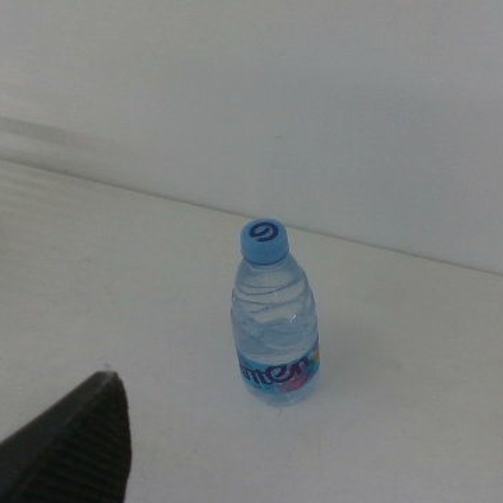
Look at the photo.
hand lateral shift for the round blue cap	Left: 0.023 meters
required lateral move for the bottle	Left
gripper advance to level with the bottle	0.295 meters
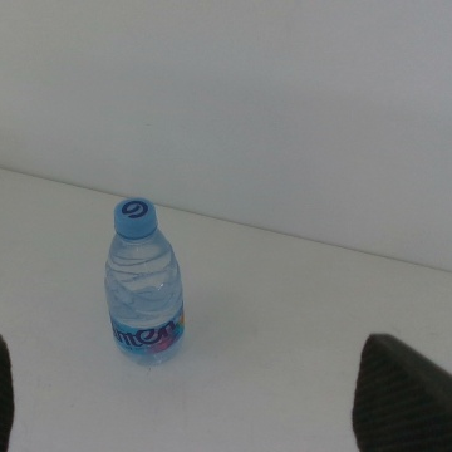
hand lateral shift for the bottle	Left: 0.016 meters
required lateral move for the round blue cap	Left
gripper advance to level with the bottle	0.296 meters
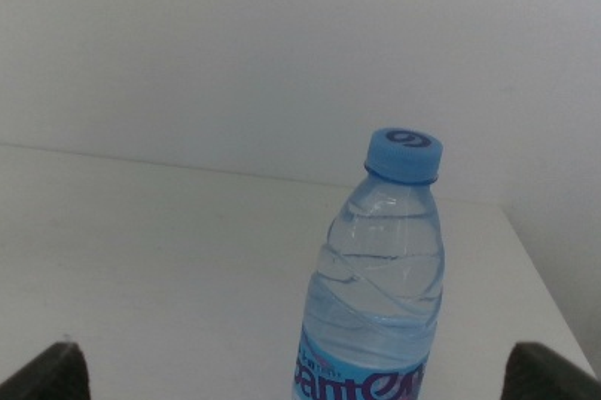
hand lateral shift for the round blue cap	Right: 0.052 meters
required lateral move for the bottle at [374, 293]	Right
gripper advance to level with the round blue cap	0.172 meters
